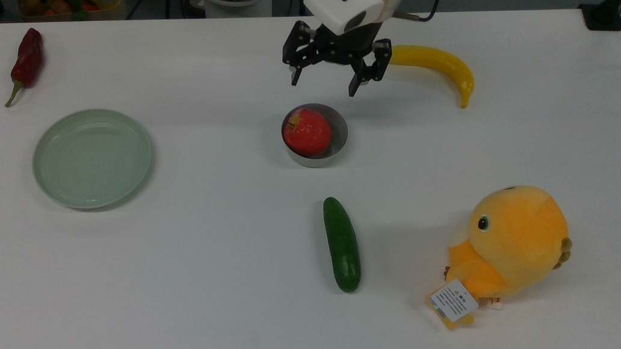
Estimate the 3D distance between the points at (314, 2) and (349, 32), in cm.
7.7
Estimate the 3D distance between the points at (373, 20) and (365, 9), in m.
0.03
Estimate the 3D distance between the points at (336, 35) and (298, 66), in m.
0.09
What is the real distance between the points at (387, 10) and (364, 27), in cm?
3.6
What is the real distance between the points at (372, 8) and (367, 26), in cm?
4.5
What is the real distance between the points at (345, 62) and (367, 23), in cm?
9.4
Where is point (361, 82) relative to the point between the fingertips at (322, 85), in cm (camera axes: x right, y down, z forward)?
5.8, 0.0, -1.8
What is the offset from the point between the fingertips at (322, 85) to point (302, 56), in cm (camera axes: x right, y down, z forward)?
-3.4, -3.1, -4.7
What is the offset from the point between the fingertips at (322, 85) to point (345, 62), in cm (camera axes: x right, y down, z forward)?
2.7, -1.8, -6.0
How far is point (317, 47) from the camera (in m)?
0.75
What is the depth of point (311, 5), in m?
0.64
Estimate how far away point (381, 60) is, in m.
0.77
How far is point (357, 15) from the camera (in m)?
0.63
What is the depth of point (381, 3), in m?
0.63
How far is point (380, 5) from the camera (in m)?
0.64
